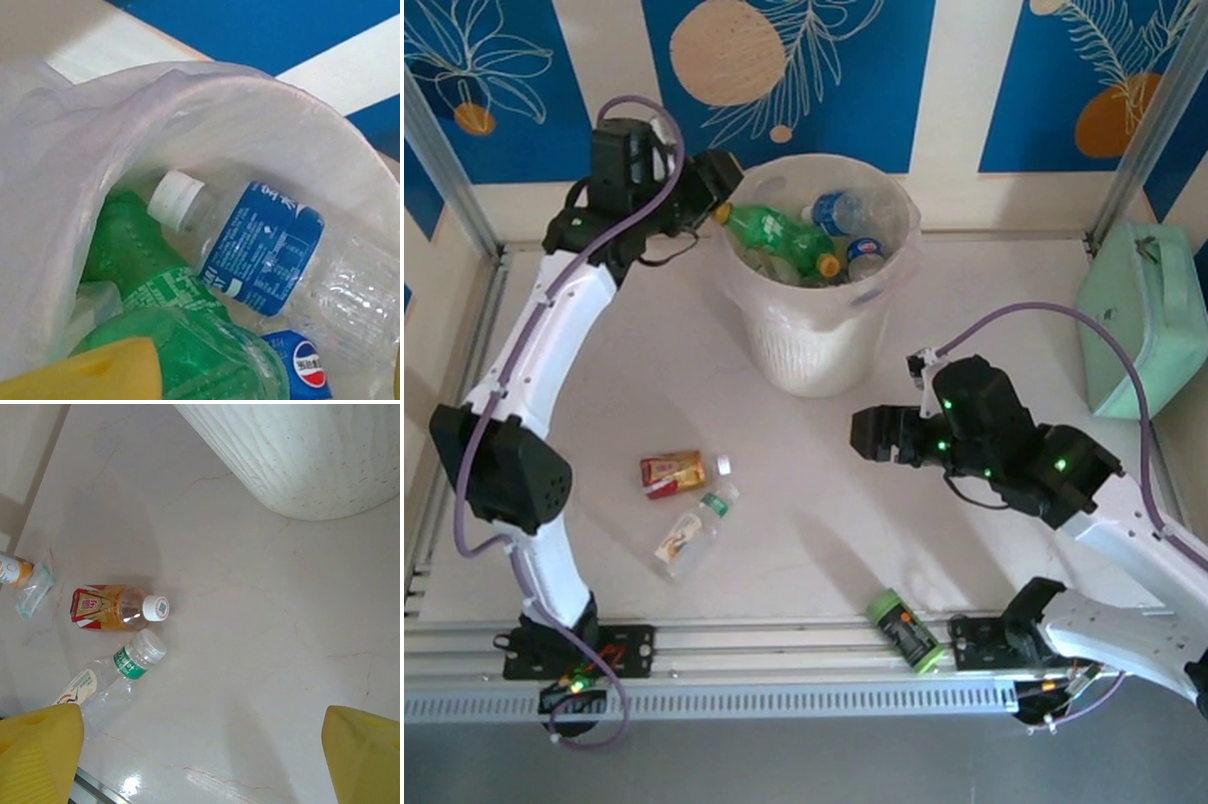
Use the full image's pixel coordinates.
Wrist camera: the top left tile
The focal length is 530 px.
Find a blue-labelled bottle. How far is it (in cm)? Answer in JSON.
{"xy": [263, 247], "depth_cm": 26.5}
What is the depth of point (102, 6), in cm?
40.8
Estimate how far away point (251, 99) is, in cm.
23.5
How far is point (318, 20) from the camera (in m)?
0.446
